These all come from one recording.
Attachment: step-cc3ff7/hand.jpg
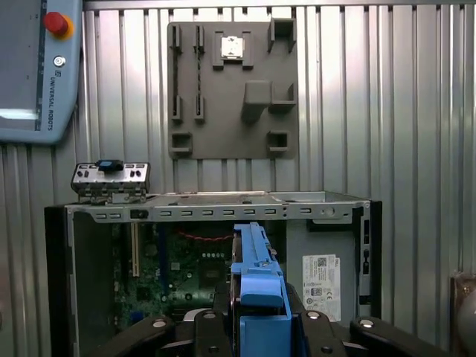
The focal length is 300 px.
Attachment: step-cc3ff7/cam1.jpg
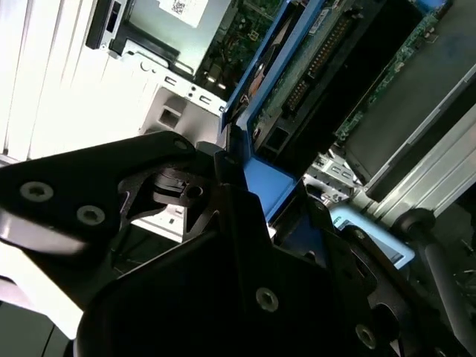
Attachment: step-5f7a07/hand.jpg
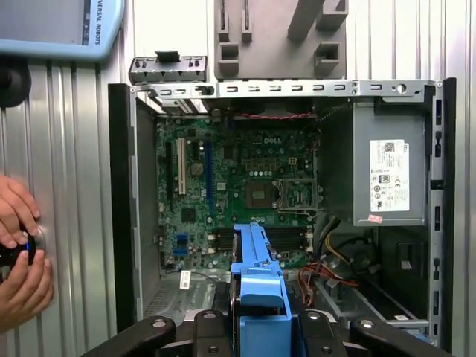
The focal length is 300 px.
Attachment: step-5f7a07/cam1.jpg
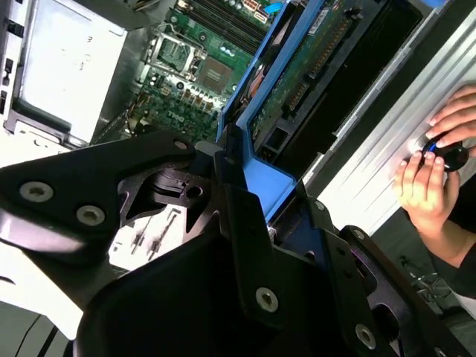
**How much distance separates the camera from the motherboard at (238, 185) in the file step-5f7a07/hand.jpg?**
462 millimetres

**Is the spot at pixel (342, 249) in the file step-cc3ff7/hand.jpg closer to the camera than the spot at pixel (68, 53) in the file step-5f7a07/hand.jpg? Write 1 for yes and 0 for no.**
1

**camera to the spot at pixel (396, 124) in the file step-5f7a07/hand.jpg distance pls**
315 millimetres

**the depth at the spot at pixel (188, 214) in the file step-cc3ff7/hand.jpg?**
310 millimetres

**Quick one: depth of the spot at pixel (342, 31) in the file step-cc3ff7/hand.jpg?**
479 millimetres

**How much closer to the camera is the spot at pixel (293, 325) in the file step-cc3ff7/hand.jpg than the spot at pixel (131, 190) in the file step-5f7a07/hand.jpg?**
196 millimetres

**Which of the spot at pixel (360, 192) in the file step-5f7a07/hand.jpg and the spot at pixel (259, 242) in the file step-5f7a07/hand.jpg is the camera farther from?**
the spot at pixel (360, 192) in the file step-5f7a07/hand.jpg

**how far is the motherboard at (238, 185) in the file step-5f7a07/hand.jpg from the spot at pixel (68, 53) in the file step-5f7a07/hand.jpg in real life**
326 millimetres

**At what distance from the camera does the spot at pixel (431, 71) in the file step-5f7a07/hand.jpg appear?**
470 millimetres

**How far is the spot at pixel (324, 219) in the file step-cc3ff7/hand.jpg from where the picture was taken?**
313 millimetres

